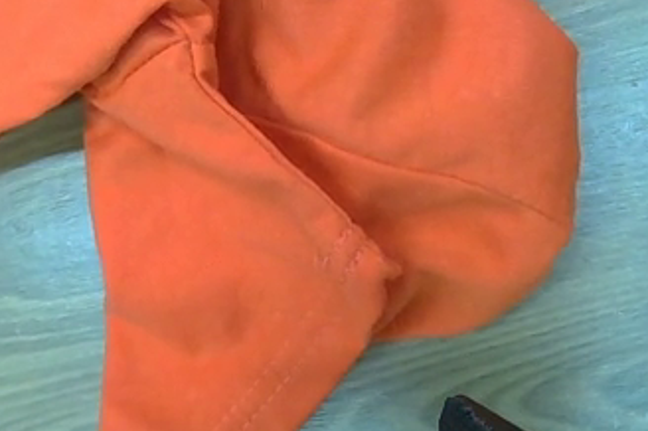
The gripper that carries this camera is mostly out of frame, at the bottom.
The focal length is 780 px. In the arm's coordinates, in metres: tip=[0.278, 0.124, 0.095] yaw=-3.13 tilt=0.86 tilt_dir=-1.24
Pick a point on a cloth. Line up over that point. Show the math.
Cloth: at (326, 91)
Where the gripper would land: (305, 369)
Error right in the image ≈ 0.011 m
Error up in the image ≈ 0.070 m
Image right, in the arm's axes = (cos(yaw), sin(yaw)) = (cos(-3.13), sin(-3.13)) = (-1.000, -0.012)
Image up, in the arm's axes = (-sin(yaw), cos(yaw)) = (0.012, -1.000)
Move = error right × image right + error up × image up = 0.011 × (-1.000, -0.012) + 0.070 × (0.012, -1.000) = (-0.010, -0.070) m
New position = tip + move = (0.278, 0.124) + (-0.010, -0.070) = (0.268, 0.054) m
Length of the move = √((-0.010)² + (-0.070)²) = 0.071 m
Lined up to begin with (within 0.02 m)? 0.071 ≥ 0.02, so no
